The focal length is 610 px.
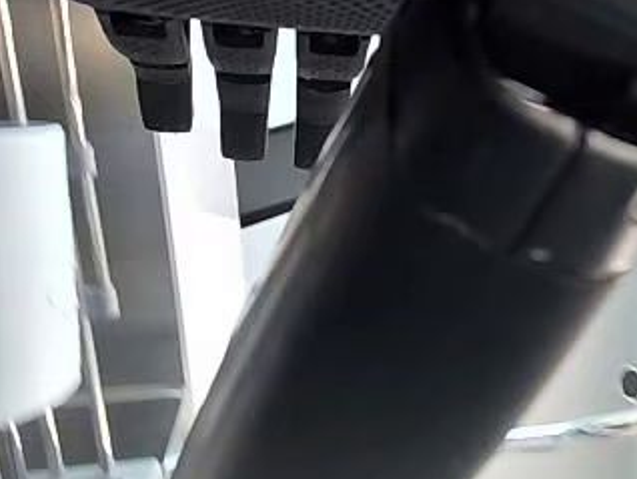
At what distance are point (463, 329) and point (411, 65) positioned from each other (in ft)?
0.089

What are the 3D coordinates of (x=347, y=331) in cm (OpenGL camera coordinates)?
(0.3, -0.9, -6.5)

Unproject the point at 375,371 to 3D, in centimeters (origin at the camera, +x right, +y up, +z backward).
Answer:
(0.6, -1.4, -6.6)

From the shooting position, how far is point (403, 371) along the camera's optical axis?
66 millimetres

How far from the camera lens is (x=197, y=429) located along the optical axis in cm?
8.7

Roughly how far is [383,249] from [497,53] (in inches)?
0.86

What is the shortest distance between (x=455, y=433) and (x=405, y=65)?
4.1cm

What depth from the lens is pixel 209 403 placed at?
0.085 meters

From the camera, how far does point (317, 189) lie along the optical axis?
6.5 centimetres

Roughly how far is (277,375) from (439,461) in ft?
0.070

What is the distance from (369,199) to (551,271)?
0.062 ft

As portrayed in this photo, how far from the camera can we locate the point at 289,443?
0.075 meters

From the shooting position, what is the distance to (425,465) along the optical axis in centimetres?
7.3

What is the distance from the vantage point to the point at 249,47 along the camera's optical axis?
132 millimetres

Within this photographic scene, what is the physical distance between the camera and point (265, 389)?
0.072 metres

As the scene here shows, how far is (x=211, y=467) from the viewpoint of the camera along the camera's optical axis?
0.276 feet

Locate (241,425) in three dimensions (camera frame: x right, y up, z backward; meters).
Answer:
(-0.009, -0.022, -0.077)
